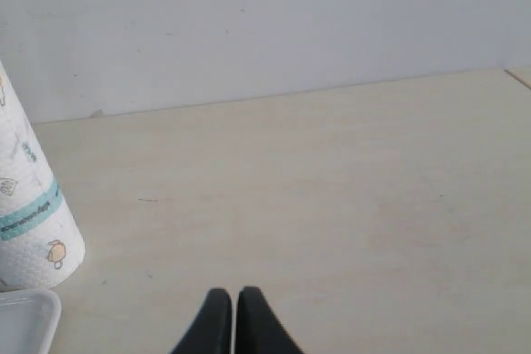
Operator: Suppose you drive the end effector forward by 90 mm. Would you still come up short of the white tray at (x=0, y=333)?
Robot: yes
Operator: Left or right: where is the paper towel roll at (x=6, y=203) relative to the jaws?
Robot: left
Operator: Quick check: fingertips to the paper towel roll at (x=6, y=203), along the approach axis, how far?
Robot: 21.9 cm
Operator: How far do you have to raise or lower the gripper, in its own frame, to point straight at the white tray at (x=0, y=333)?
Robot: 15.4 cm down
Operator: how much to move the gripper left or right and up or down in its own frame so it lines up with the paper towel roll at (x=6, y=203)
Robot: 17.1 cm left and 4.9 cm down
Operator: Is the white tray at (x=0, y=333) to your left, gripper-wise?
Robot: yes
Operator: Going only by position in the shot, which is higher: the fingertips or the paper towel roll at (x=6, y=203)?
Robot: the paper towel roll at (x=6, y=203)
